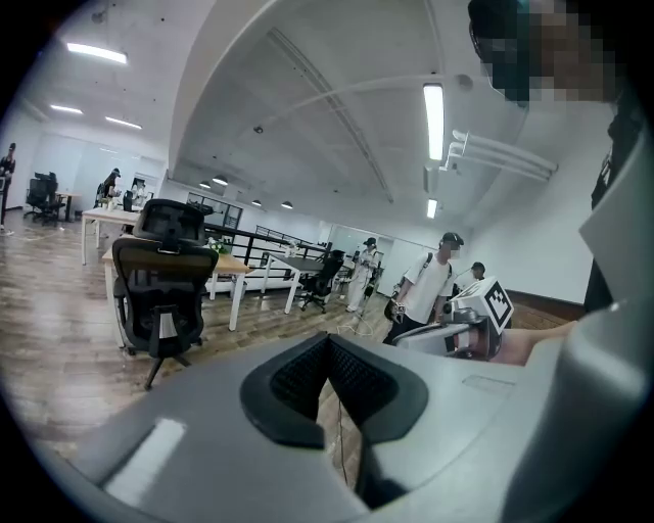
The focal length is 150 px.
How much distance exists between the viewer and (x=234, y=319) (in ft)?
4.880

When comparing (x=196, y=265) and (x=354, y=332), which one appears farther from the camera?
(x=354, y=332)

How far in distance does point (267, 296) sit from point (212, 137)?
490.1cm

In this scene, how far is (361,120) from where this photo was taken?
2132 mm

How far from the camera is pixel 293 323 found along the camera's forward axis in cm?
212.3

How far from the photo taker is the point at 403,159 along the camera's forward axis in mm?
2892

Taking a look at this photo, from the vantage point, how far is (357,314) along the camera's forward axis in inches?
125.06

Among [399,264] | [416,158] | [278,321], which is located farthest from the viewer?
[399,264]

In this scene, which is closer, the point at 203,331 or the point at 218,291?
the point at 203,331

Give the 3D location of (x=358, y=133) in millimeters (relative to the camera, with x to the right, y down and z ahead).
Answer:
(601, -2408, 2430)

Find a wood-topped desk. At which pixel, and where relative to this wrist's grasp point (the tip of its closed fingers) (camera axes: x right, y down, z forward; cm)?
(230,268), offset (-90.3, 3.0, 118.9)

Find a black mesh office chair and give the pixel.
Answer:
(162, 279)

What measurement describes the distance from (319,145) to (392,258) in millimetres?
4280

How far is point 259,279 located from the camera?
9.033 feet

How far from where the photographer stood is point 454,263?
13.701ft

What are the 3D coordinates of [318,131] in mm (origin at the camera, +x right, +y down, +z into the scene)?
(-181, -2793, 2788)

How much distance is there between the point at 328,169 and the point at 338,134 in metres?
1.643

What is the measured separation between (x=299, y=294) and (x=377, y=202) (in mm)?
4406

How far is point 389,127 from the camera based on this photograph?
2.107 m
